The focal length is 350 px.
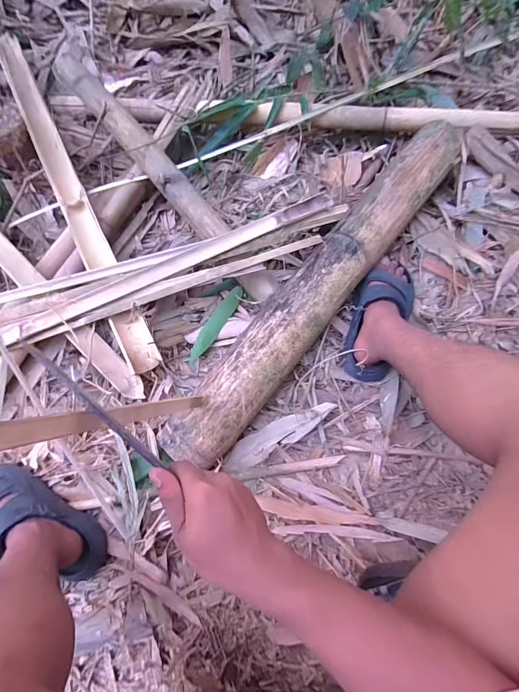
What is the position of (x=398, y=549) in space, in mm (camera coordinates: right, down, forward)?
(207, 303, 516)

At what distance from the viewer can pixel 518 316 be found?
0.665 meters

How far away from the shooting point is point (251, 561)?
0.296 m

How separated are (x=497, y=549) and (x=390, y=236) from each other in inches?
21.70

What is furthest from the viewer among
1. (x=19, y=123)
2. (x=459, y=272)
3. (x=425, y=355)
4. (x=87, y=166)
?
(x=87, y=166)

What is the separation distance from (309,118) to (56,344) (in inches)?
30.21

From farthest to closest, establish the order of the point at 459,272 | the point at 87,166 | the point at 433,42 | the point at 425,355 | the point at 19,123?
the point at 433,42
the point at 87,166
the point at 19,123
the point at 459,272
the point at 425,355

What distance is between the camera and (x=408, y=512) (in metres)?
0.550

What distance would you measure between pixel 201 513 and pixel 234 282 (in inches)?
23.23

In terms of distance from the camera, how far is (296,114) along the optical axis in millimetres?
820

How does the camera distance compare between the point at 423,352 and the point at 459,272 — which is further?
the point at 459,272

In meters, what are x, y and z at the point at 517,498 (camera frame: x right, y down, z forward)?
(0.228, 0.135, 0.307)

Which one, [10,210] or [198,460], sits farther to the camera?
[10,210]

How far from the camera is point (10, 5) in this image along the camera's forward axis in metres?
0.894

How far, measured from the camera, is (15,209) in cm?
81.4

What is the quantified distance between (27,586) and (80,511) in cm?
24.0

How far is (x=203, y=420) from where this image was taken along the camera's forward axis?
58.3 centimetres

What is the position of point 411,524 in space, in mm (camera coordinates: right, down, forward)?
(236, 278, 539)

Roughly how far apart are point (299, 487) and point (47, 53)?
4.001 feet

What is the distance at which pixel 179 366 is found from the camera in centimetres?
75.6

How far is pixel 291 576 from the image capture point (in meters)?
0.293

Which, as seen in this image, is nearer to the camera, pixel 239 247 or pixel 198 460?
pixel 198 460

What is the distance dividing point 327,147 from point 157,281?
0.557 m
